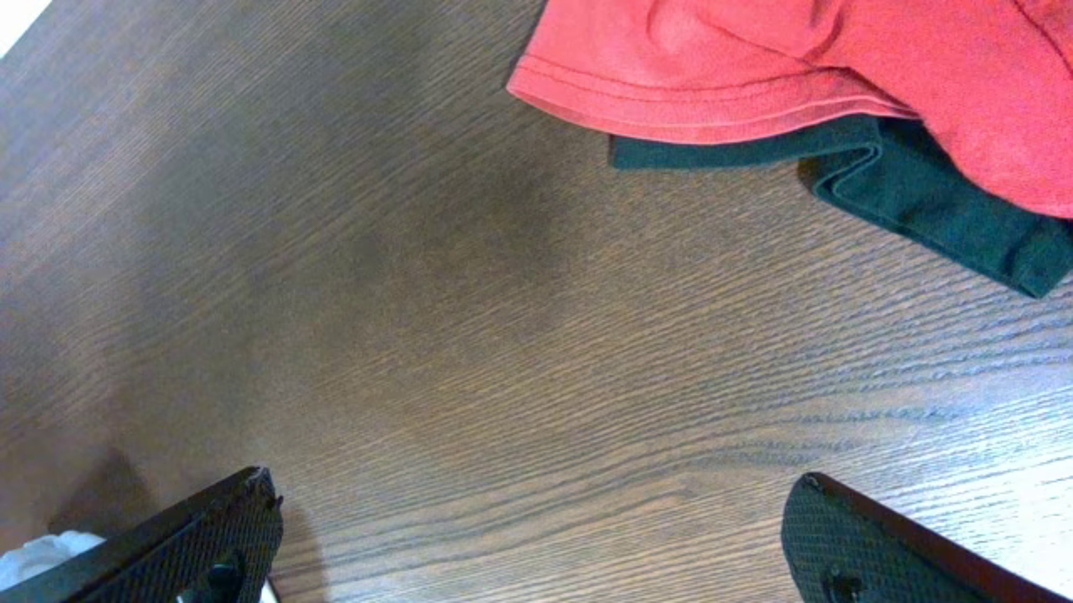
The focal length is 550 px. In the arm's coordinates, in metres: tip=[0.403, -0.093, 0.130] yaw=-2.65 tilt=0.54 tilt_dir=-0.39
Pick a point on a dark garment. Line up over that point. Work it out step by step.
Dark garment: at (889, 176)
Spot straight below the gripper: (652, 379)
Offset right in the picture ~ 0.081 m
Offset up in the picture ~ 0.076 m
Picture right, in the arm's axes = (cos(yaw), sin(yaw)) = (cos(-2.65), sin(-2.65)) = (-0.882, -0.472)
Picture up, in the arm's axes = (-sin(yaw), cos(yaw)) = (0.472, -0.882)
Move = offset right * picture right + offset up * picture up = 0.081 * (-0.882, -0.472) + 0.076 * (0.472, -0.882) = (-0.036, -0.105) m
New position = tip + move = (0.403, -0.093) + (-0.036, -0.105) = (0.367, -0.198) m
Distance to move = sqrt((-0.036)**2 + (-0.105)**2) = 0.111 m
Already lined up (within 0.02 m)? 0.111 >= 0.02, so no
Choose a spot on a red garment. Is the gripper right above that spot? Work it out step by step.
Red garment: at (701, 72)
Spot straight below the gripper: (652, 379)
Offset right in the picture ~ 0.019 m
Offset up in the picture ~ 0.119 m
Picture right, in the arm's axes = (cos(yaw), sin(yaw)) = (cos(-2.65), sin(-2.65)) = (-0.882, -0.472)
Picture up, in the arm's axes = (-sin(yaw), cos(yaw)) = (0.472, -0.882)
Move = offset right * picture right + offset up * picture up = 0.019 * (-0.882, -0.472) + 0.119 * (0.472, -0.882) = (0.039, -0.114) m
New position = tip + move = (0.403, -0.093) + (0.039, -0.114) = (0.442, -0.207) m
Distance to move = sqrt(0.039**2 + (-0.114)**2) = 0.120 m
Lined up (within 0.02 m)? 0.120 >= 0.02, so no
